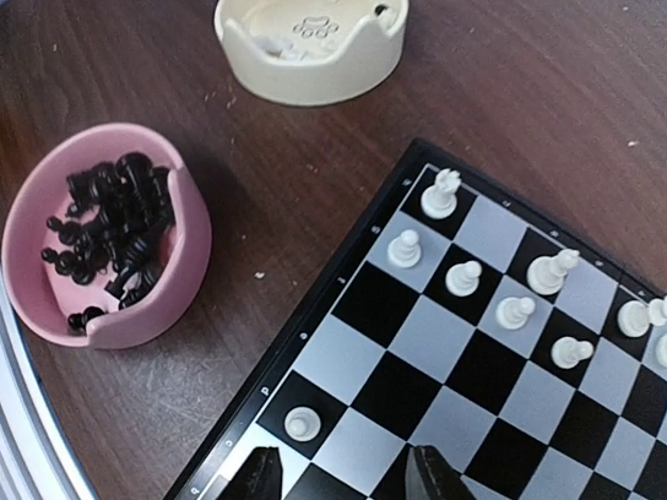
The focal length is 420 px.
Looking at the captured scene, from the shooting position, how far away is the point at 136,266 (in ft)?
0.662

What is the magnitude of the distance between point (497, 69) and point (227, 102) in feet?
0.618

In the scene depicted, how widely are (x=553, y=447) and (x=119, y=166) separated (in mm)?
277

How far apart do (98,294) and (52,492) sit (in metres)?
0.129

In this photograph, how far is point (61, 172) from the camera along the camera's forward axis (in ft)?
0.712

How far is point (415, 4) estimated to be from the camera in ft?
0.931

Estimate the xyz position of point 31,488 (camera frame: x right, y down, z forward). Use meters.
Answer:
(-0.188, 0.149, 0.182)

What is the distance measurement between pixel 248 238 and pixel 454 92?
162 mm

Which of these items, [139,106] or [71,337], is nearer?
[71,337]

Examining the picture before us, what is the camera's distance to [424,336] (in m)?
0.190

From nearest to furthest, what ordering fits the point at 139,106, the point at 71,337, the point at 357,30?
the point at 71,337
the point at 357,30
the point at 139,106

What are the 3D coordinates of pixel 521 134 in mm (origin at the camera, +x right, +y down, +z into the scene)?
(121, -74, 242)

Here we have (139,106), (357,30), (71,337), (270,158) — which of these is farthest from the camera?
(139,106)

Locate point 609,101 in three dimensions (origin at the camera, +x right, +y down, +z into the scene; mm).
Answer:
(206, -111, 249)

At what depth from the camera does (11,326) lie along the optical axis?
216 millimetres

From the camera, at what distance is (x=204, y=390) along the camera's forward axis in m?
0.202

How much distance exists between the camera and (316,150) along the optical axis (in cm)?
24.3

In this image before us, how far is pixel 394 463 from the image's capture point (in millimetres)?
171

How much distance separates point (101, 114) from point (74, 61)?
0.086 meters

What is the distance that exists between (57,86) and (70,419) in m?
0.265

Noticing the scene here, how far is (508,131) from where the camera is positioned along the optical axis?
242 millimetres

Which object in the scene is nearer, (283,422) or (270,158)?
(283,422)

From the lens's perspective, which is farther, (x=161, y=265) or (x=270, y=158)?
(x=270, y=158)
